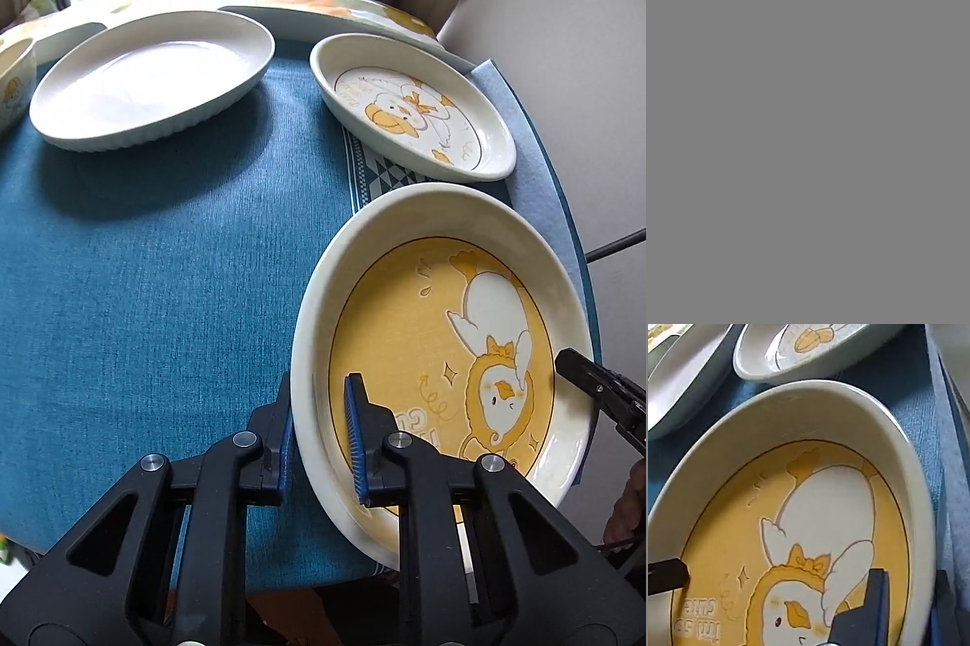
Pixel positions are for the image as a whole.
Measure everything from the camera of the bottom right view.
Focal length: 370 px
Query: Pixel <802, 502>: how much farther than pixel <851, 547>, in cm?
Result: around 2.9 cm
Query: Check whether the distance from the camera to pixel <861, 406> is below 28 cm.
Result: yes
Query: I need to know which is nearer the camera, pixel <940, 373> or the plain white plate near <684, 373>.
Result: pixel <940, 373>
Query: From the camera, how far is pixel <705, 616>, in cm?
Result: around 20.2 cm
